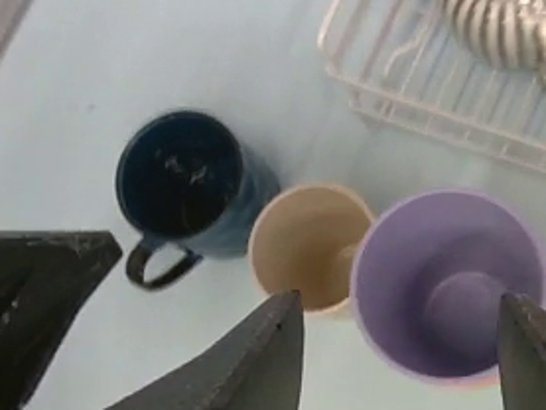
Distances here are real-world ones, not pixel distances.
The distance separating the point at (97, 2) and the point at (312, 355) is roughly 0.350 m.
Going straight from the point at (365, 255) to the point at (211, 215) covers 0.251 m.
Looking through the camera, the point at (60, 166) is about 0.647 m away.
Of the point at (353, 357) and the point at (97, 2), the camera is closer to the point at (353, 357).
